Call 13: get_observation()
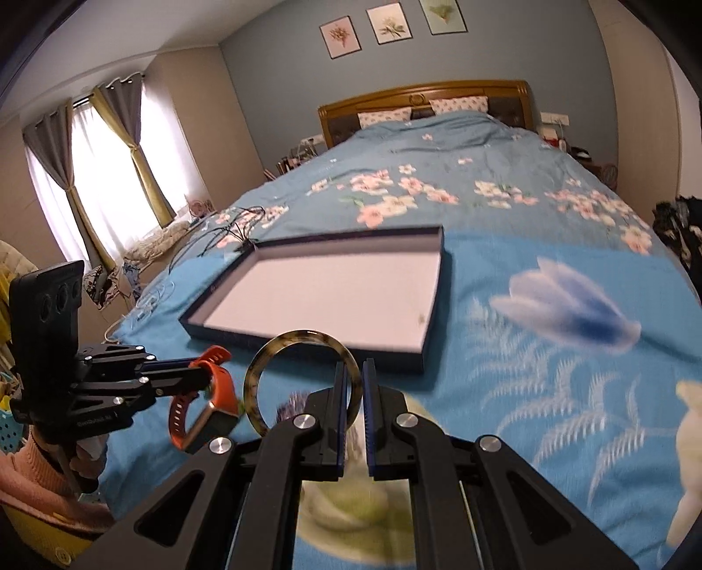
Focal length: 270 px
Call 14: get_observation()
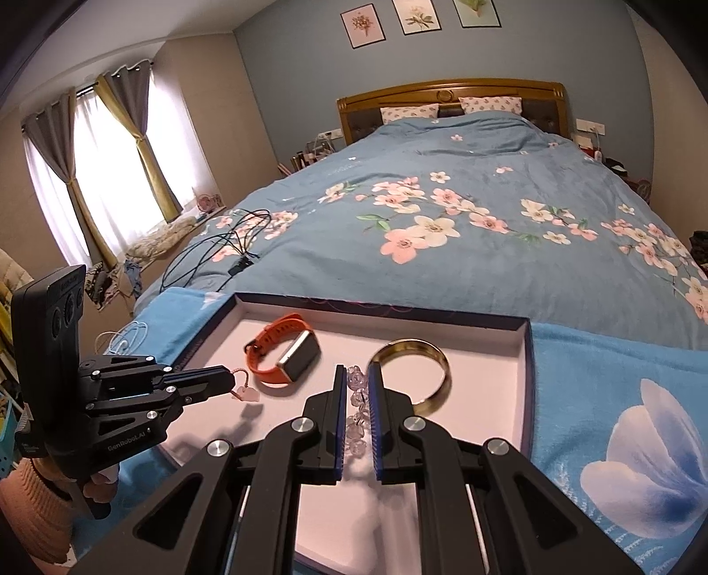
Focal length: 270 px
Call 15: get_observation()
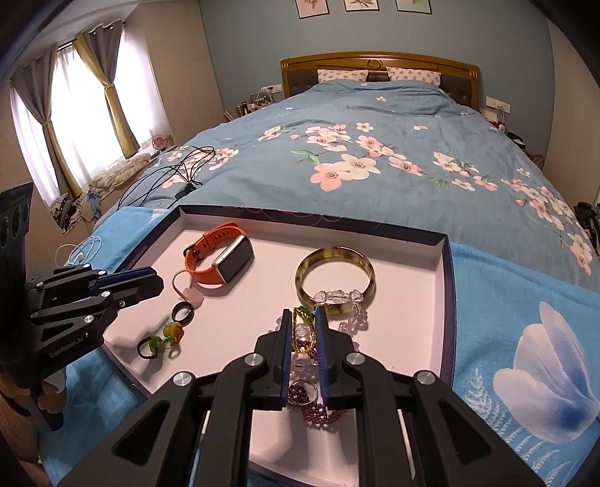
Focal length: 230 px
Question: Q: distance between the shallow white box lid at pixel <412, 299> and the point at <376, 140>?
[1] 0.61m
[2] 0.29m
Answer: [1] 0.61m

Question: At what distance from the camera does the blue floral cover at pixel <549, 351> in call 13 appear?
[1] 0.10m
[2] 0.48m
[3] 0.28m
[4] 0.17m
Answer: [4] 0.17m

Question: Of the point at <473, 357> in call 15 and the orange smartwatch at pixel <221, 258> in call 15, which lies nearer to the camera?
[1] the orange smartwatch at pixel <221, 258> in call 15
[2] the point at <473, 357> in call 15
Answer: [2] the point at <473, 357> in call 15

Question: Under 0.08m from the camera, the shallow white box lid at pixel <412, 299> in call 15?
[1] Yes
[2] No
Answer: [2] No

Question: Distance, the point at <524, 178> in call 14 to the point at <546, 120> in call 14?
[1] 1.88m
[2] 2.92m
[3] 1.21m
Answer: [3] 1.21m

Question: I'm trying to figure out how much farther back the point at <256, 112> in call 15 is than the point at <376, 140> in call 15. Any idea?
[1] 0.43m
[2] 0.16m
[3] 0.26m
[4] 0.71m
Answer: [4] 0.71m

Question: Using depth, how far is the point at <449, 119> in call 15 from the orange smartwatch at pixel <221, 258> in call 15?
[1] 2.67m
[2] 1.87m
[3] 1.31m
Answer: [3] 1.31m

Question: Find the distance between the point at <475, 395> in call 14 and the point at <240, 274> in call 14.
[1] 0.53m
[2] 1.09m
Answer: [1] 0.53m

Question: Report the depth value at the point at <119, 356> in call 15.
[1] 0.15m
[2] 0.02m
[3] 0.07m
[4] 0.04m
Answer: [1] 0.15m

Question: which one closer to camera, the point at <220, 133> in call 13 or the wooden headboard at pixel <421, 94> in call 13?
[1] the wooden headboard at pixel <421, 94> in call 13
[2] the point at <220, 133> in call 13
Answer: [1] the wooden headboard at pixel <421, 94> in call 13

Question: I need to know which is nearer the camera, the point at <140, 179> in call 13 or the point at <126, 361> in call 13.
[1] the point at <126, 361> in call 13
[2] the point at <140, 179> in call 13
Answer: [1] the point at <126, 361> in call 13

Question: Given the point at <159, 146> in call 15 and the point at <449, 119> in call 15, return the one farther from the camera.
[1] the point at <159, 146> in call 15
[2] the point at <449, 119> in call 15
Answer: [1] the point at <159, 146> in call 15

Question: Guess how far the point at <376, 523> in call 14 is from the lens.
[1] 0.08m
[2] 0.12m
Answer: [2] 0.12m

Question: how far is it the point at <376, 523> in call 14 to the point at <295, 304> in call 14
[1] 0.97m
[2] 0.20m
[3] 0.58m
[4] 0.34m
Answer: [2] 0.20m

